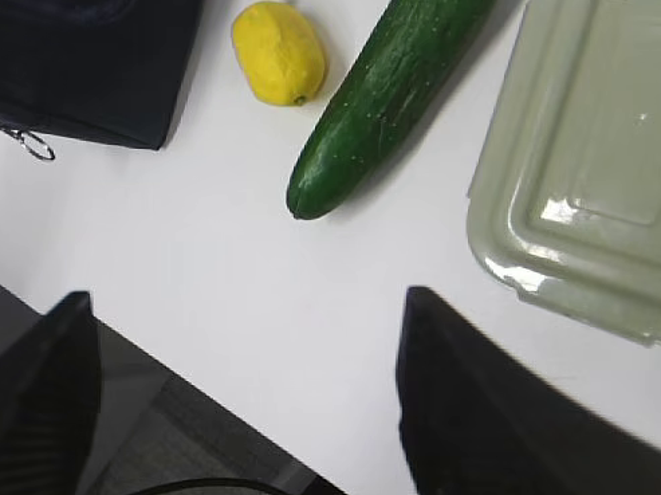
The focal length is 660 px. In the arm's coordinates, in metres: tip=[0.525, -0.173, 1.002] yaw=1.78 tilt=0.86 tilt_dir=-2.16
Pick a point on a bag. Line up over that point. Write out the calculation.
Bag: pixel (19, 15)
Where the gripper would land: (552, 307)
Gap right in the picture ≈ -0.210 m
Gap up in the picture ≈ 0.149 m
Picture right, in the arm's axes = (cos(yaw), sin(yaw)) = (cos(1.78), sin(1.78)) = (-0.208, 0.978)
Picture up, in the arm's axes = (-sin(yaw), cos(yaw)) = (-0.978, -0.208)
Move = gap right * picture right + gap up * picture up = -0.210 * (-0.208, 0.978) + 0.149 * (-0.978, -0.208) = (-0.102, -0.236) m
Target = tip + move = (0.525, -0.173) + (-0.102, -0.236) = (0.423, -0.409) m
Distance to move = sqrt((-0.102)^2 + (-0.236)^2) = 0.257 m
Lined up already (within 0.02 m)? 0.257 >= 0.02, so no
